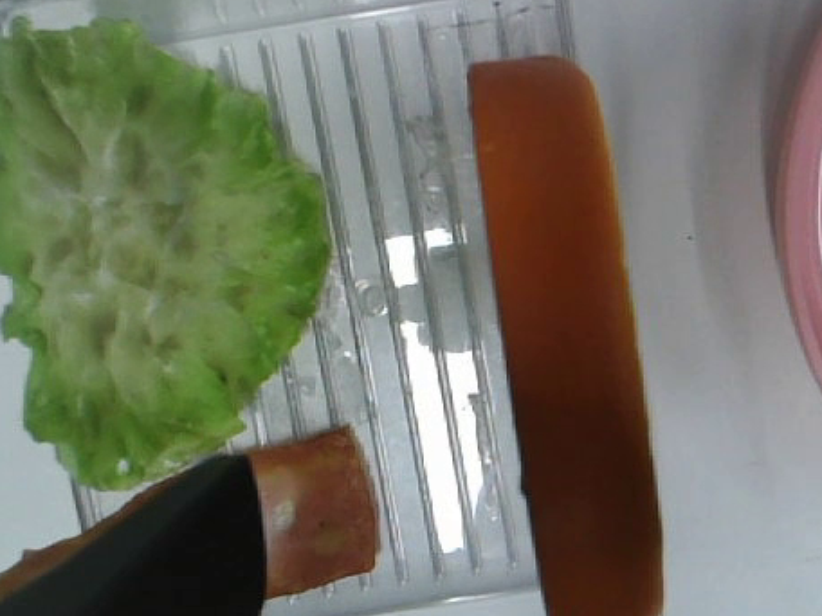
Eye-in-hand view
Horizontal direction the tray located at (348, 6) must be moved in the image to align with the gripper: right.
Relative to the tray located at (348, 6), the bread located at (539, 137) in camera depth is closer.
The tray located at (348, 6) is the target; the vertical direction the bread located at (539, 137) needs to travel in the image is up.
If the tray located at (348, 6) were picked up and set down at the bread located at (539, 137), it would have traveled across the image to the right.
